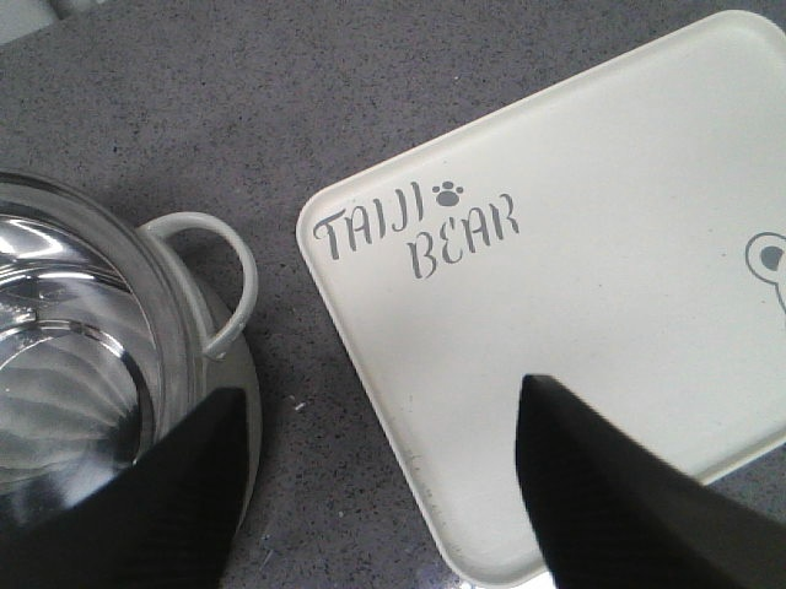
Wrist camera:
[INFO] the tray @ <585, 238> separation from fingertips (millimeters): 311
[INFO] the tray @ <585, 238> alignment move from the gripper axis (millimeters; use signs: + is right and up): [140, -56]
